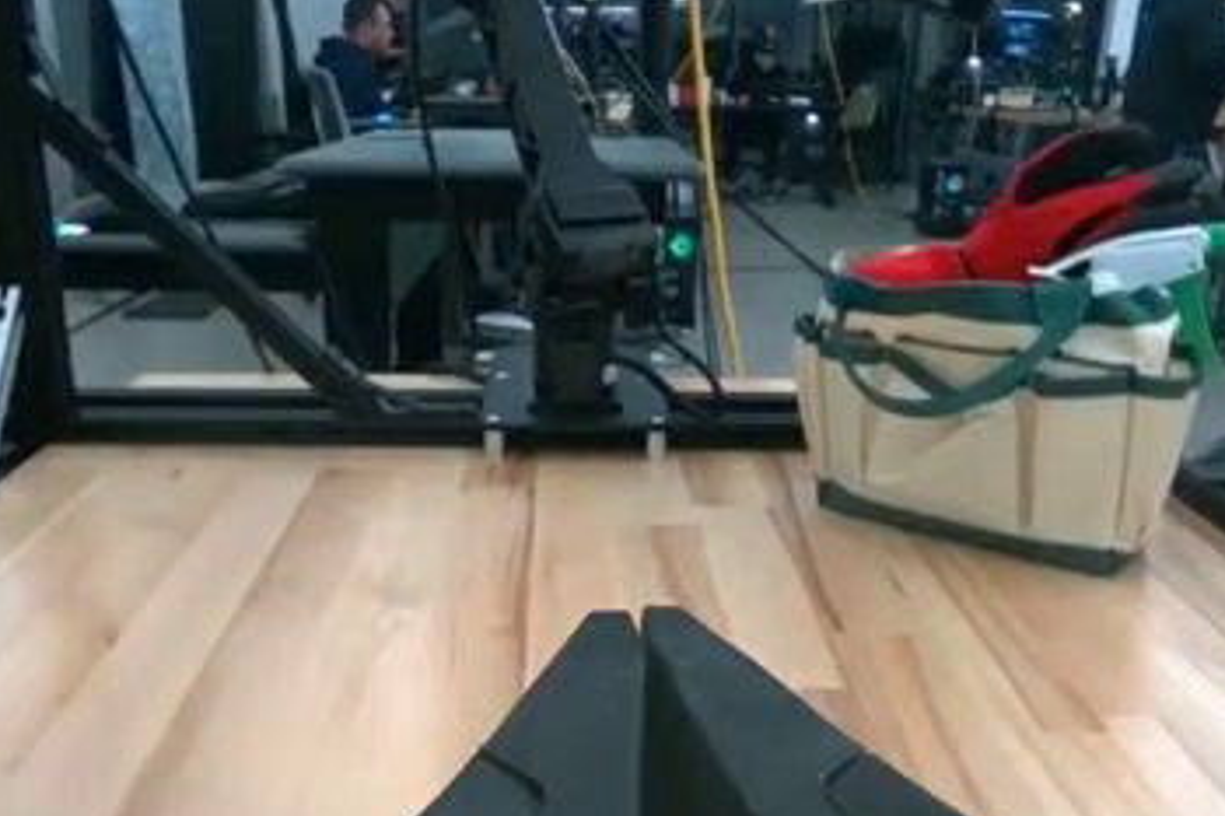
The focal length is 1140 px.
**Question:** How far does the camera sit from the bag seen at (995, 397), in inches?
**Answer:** 22.0 in.

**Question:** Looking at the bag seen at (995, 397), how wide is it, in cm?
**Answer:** 13.6 cm.

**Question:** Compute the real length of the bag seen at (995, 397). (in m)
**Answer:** 0.195 m.

